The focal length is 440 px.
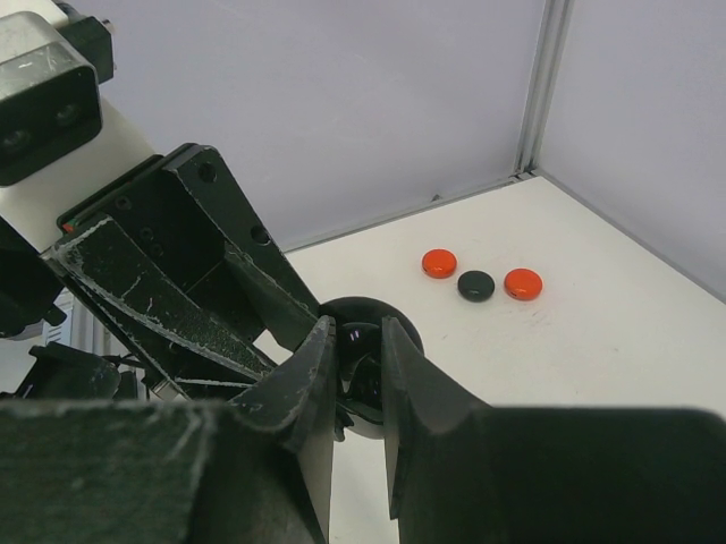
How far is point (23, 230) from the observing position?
0.157 m

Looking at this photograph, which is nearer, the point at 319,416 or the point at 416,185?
the point at 319,416

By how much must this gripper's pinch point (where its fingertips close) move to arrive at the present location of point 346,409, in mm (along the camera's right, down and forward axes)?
(-5, 30, 8)

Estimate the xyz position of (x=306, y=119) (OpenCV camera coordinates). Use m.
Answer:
(-0.085, -0.229, 0.649)

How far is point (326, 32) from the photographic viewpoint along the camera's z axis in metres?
0.581

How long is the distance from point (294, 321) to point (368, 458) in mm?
303

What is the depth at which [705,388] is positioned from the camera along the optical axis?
47.8 centimetres

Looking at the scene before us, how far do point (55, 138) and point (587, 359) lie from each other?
0.537 meters

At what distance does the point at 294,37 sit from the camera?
0.571 m

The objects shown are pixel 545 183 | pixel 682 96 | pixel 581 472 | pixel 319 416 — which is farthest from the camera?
pixel 545 183

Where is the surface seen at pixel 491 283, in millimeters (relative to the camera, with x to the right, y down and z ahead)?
(170, 12, 589)

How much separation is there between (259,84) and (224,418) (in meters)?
0.631

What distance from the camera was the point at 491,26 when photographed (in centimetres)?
66.8

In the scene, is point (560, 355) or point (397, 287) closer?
point (560, 355)

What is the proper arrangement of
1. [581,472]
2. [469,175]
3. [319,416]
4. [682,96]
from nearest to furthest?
[581,472] < [319,416] < [682,96] < [469,175]

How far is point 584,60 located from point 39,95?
2.454 feet

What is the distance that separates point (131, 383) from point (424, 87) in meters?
0.583

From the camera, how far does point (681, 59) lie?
543mm

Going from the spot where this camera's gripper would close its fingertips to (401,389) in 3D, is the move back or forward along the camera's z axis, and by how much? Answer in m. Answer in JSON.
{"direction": "back", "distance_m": 0.062}

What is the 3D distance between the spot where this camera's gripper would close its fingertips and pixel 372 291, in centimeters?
46.3

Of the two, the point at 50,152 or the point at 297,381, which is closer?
the point at 297,381

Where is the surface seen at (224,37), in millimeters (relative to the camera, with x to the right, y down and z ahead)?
(-173, -292, 538)

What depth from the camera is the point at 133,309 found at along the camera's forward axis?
6.20 inches

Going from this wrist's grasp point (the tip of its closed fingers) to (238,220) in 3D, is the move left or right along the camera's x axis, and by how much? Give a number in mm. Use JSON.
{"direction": "left", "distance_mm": 51}

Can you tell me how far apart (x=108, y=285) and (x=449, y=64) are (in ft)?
2.171

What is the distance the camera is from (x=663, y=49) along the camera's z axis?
1.837 feet

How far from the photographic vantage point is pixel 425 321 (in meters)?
0.568
